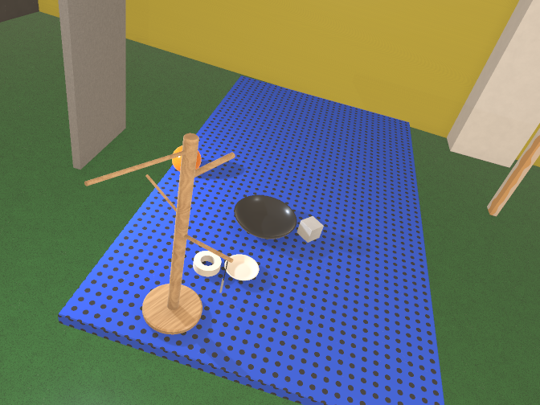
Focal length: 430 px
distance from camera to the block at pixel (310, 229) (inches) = 42.8
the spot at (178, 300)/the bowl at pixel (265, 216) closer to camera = spot at (178, 300)
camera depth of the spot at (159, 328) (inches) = 31.9
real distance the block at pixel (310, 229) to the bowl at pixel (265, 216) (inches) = 5.3
